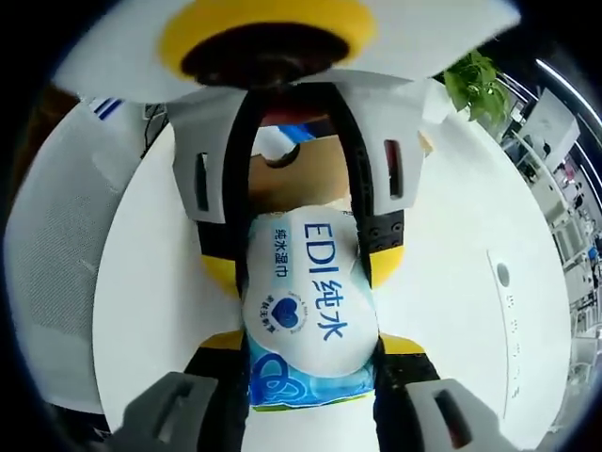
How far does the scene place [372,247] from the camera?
94mm

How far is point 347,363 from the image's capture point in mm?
88

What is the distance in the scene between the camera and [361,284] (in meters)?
0.11

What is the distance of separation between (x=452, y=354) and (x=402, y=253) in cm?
16.2

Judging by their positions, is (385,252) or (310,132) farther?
(310,132)

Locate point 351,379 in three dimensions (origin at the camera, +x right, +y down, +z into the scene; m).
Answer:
(0.022, 0.074, 0.088)

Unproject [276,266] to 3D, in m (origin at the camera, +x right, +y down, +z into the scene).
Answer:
(-0.020, 0.013, 0.110)

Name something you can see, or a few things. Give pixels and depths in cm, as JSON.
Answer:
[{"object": "white counter", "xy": [160, 301], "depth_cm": 14.9}, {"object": "brown shoe box", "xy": [301, 174], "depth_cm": 15.6}]

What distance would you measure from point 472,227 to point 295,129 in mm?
287

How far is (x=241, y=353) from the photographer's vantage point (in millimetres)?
74

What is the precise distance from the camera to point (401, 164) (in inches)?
2.67

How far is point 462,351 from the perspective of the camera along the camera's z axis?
149 mm

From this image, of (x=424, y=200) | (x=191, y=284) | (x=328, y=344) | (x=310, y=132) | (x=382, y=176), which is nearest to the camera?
(x=382, y=176)

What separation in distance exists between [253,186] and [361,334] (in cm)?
12.3

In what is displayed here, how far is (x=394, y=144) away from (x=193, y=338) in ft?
0.65

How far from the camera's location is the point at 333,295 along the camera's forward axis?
4.09 inches

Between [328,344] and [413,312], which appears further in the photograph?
[413,312]

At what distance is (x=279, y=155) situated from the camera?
0.15m
